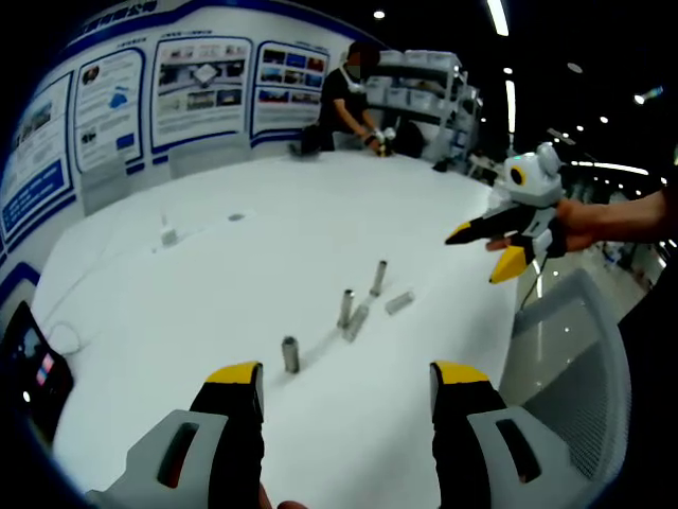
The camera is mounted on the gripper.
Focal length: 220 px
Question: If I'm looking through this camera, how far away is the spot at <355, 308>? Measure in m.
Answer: 0.309

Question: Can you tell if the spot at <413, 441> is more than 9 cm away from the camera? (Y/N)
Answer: Y

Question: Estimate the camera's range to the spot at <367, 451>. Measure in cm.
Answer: 15.4

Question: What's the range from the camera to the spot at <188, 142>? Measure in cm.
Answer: 143.6

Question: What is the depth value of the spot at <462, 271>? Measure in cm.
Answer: 41.1

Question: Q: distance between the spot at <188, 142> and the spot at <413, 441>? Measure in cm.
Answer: 227.4

